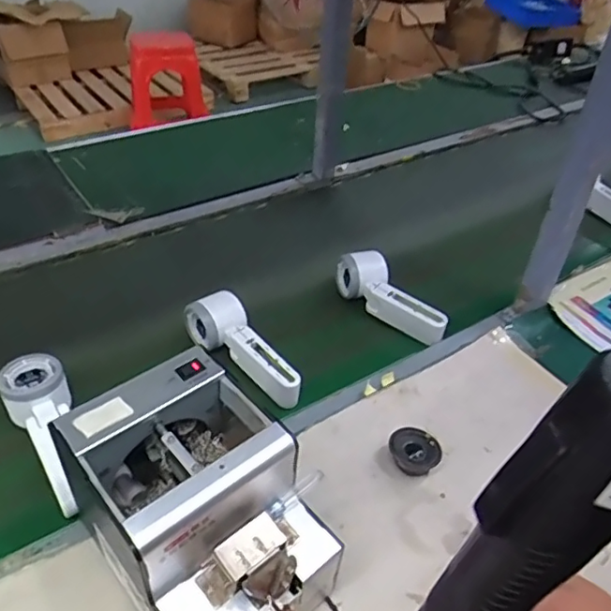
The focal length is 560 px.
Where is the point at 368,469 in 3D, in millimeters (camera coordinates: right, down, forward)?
(62, 161, 553)

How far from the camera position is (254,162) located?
42.69 inches

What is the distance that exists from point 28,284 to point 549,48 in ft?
6.566

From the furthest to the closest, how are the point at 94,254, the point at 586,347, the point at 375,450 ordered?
1. the point at 94,254
2. the point at 586,347
3. the point at 375,450

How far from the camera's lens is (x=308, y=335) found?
0.885 metres

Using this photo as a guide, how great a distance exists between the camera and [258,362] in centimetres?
61.4

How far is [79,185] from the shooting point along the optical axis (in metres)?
1.026

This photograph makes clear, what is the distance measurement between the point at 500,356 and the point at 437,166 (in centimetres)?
63.4

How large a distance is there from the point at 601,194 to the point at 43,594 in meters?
0.986

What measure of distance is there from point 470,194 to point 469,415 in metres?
0.808

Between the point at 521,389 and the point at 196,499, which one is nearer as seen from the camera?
the point at 196,499

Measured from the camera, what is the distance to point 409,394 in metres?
0.624

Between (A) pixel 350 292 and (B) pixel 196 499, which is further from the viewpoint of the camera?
(A) pixel 350 292

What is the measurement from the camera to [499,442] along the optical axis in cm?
58.3

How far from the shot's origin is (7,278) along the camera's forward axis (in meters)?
0.776

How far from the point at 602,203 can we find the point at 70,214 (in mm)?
896

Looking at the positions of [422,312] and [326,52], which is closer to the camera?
[422,312]

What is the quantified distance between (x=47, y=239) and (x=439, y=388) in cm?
61.1

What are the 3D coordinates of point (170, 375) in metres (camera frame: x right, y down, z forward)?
(-0.103, 0.053, 0.427)

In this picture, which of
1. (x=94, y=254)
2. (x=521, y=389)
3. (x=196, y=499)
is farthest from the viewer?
(x=94, y=254)

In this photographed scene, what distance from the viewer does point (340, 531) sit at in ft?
1.635

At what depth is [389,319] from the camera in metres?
0.725

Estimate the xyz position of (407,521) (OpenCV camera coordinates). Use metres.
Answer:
(0.092, 0.196, 0.513)
